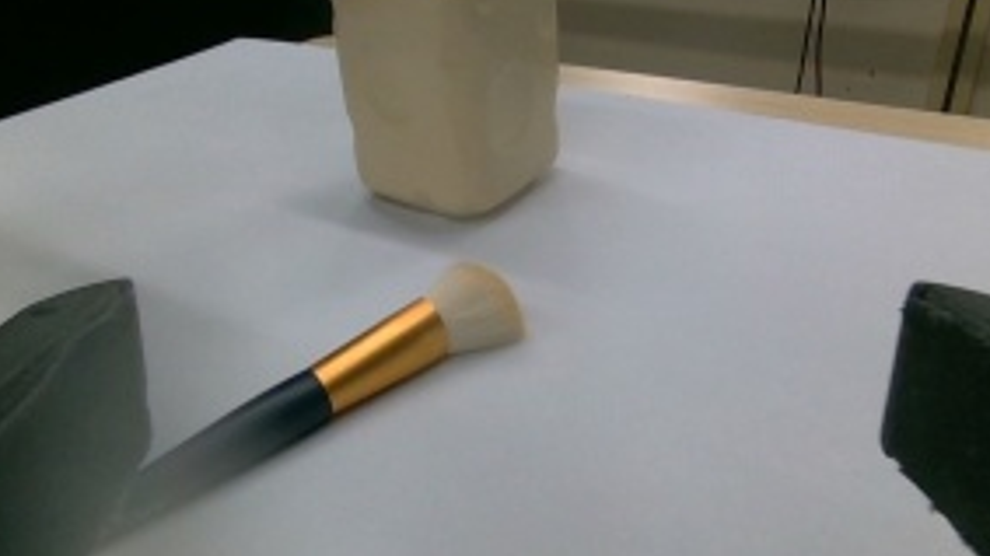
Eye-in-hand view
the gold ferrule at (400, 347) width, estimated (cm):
1.9
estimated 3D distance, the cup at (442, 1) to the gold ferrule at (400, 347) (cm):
13.5
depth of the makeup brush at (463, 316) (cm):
25.7
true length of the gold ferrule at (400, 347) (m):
0.045
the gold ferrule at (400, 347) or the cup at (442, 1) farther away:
cup
